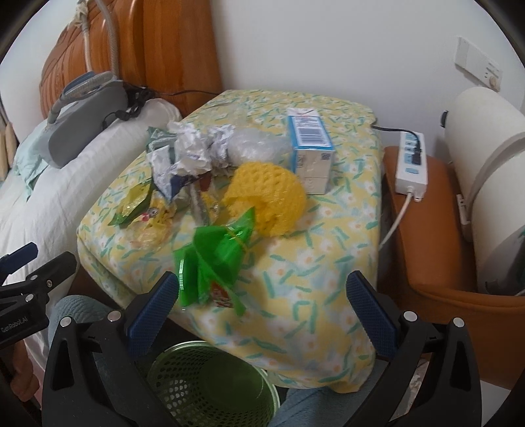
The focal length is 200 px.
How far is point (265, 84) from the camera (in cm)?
47.7
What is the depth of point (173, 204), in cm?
21.5
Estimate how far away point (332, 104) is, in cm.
39.2
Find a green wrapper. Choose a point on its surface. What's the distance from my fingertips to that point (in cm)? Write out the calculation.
Where the fingertips would meet: at (263, 272), depth ≈ 12.9 cm
Green wrapper: at (217, 259), depth ≈ 14.8 cm
Forward = object depth - fingertip depth = 14.8 - 12.9 = 1.9 cm
Right of the fingertips ≈ -3.5 cm
Down from the fingertips ≈ -0.4 cm
Distance = √(forward² + right² + down²) = √(1.9² + (-3.5)² + (-0.4)²) = 4.0 cm
